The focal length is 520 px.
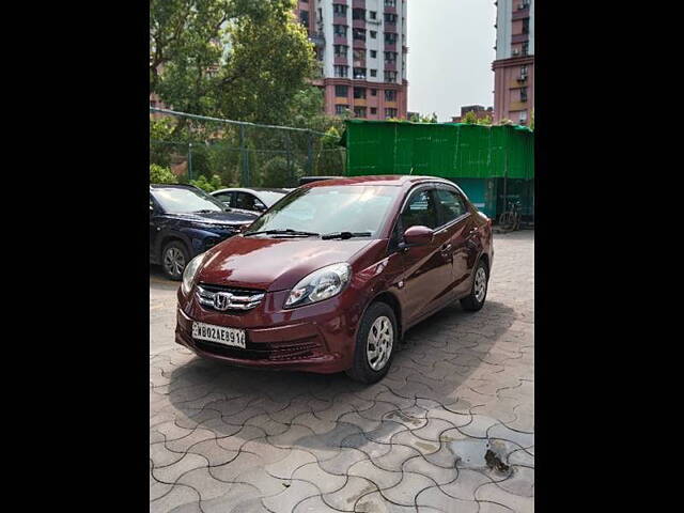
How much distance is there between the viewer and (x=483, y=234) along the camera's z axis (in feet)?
19.0

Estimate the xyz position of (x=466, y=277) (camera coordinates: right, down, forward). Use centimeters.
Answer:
(127, 21, 534)

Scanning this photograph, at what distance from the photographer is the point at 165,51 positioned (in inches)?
868

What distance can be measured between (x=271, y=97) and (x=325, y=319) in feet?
72.3

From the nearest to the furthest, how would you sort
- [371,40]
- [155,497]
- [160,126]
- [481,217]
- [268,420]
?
[155,497] → [268,420] → [481,217] → [160,126] → [371,40]

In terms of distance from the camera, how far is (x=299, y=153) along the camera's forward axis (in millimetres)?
16781

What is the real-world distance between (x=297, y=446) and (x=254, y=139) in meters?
13.2

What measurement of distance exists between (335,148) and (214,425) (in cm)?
1569

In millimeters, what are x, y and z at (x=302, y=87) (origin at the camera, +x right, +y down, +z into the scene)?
(-1851, -8039, 24906)

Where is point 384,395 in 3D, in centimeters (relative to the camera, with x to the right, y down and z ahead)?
(29, 96, 360)

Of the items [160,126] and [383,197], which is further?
[160,126]

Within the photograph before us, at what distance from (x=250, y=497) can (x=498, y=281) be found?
6102mm

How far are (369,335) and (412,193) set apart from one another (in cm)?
150

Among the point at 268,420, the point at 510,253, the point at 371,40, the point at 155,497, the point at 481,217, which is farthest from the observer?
the point at 371,40

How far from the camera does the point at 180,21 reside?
71.6ft

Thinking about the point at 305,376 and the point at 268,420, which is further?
the point at 305,376

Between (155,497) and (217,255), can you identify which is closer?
(155,497)

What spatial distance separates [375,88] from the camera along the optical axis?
79312mm

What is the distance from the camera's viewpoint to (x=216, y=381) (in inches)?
155

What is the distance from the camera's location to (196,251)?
7.53m

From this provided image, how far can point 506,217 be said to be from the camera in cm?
1542

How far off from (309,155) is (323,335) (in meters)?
13.8

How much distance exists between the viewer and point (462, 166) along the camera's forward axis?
48.7 feet
